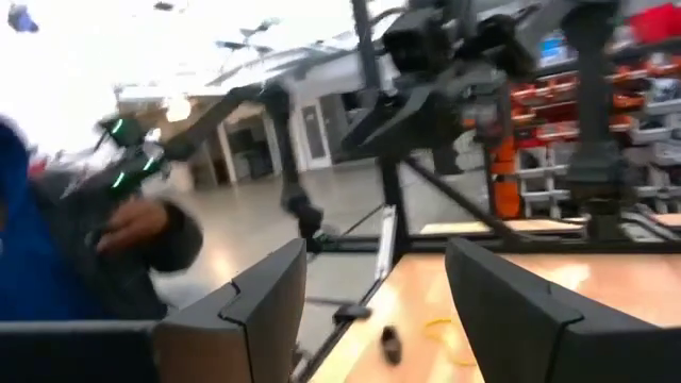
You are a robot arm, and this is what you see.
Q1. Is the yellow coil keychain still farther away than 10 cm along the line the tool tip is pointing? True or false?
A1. true

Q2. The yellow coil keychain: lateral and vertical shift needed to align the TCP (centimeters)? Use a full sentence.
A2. The alignment correction needed for the yellow coil keychain in the gripper frame is 11.2 cm to the right and 28.6 cm down.

